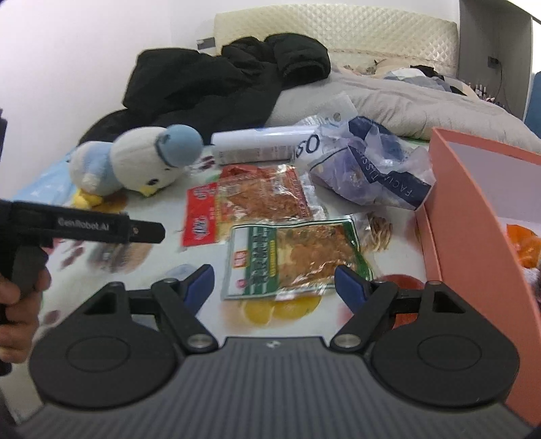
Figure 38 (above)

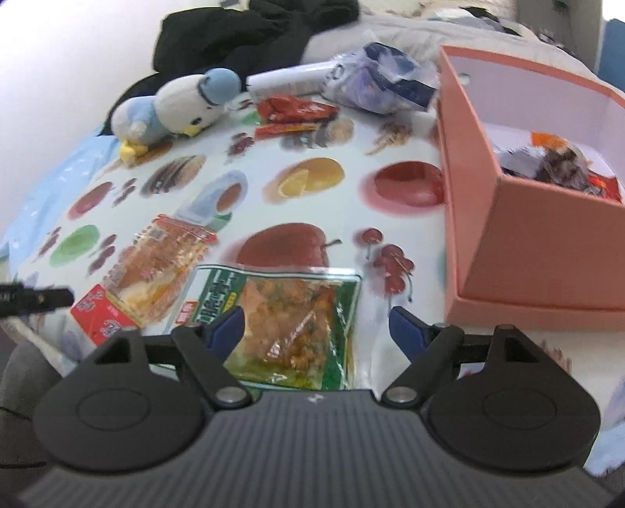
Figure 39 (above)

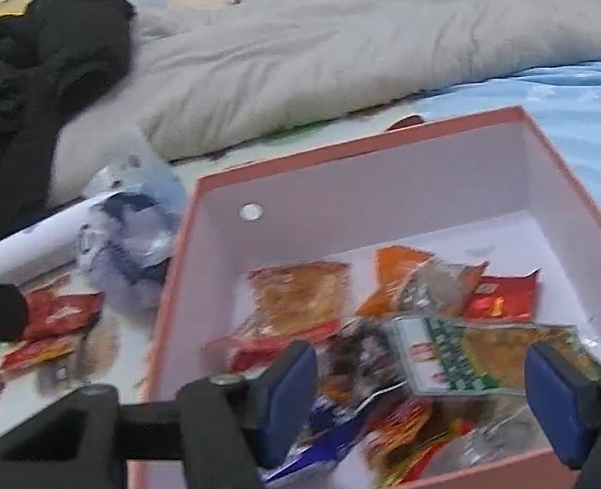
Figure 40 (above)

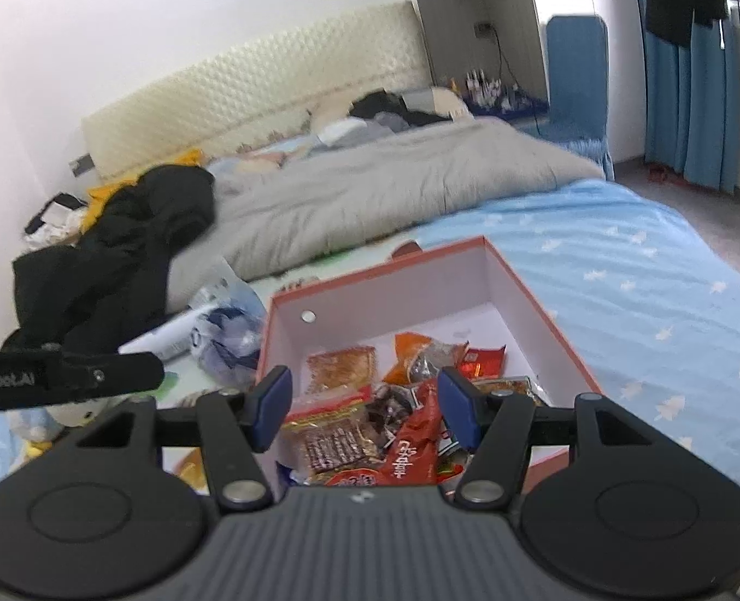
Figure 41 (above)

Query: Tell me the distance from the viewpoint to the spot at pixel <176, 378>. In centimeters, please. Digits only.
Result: 61.9
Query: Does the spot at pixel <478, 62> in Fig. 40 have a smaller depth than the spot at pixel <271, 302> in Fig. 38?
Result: no
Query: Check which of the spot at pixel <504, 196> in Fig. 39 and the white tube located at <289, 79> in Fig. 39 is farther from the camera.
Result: white tube located at <289, 79> in Fig. 39
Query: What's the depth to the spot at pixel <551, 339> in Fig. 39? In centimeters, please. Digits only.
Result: 15.0
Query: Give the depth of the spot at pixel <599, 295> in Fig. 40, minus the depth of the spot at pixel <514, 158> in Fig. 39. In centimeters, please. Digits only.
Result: 16.0
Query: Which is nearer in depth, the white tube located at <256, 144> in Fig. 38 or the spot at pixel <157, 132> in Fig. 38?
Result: spot at pixel <157, 132> in Fig. 38
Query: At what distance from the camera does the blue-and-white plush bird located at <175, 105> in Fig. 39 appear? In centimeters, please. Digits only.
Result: 39.4
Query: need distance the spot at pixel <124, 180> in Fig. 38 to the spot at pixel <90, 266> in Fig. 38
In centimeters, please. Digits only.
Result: 14.5
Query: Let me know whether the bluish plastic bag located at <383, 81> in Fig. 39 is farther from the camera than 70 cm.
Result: no
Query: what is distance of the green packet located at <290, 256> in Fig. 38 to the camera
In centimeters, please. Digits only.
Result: 25.7
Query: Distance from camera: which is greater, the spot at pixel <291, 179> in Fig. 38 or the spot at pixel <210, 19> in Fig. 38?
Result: spot at pixel <210, 19> in Fig. 38
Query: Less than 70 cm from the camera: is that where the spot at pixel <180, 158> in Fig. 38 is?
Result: yes
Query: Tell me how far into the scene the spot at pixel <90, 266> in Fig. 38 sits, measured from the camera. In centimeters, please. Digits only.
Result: 25.5
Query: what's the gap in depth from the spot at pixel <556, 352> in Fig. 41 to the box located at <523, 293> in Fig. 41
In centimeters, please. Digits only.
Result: 5.8
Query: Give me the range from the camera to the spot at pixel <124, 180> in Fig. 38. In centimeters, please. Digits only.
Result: 33.8
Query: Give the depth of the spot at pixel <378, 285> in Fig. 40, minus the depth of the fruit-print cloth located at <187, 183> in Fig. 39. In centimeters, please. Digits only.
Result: 15.1
